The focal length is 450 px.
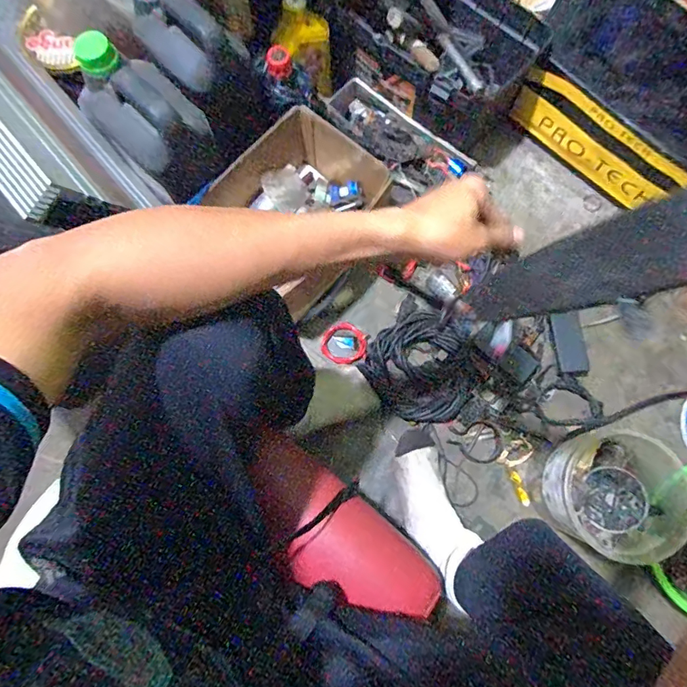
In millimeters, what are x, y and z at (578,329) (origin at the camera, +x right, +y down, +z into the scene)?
(420, -25, 810)

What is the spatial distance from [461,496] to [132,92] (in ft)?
2.545

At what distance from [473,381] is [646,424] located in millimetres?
288

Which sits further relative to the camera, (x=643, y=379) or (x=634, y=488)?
(x=643, y=379)

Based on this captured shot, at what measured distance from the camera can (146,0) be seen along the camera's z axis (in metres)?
0.650

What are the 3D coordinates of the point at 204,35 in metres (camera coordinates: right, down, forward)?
(-0.208, -0.462, 0.679)

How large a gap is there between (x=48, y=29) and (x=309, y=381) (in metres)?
0.778

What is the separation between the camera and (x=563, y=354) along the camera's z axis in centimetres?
80.5

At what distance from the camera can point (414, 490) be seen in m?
0.707

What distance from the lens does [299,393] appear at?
0.634 metres

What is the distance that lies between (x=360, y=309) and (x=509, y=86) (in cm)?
48.4

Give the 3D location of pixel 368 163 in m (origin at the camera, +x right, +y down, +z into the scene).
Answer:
(0.041, -0.293, 0.739)

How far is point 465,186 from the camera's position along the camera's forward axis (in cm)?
37.6

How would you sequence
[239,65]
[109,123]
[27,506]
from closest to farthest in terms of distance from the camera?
[27,506] < [109,123] < [239,65]

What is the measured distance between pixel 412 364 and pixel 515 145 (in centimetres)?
48.9

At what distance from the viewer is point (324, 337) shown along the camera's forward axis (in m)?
0.829

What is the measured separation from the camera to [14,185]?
512 millimetres

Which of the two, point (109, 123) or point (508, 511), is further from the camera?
point (508, 511)

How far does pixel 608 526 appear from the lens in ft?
2.111

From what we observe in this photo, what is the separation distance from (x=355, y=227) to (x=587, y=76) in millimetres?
672

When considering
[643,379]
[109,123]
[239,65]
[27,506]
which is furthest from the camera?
[643,379]

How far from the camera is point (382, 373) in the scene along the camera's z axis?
789 mm
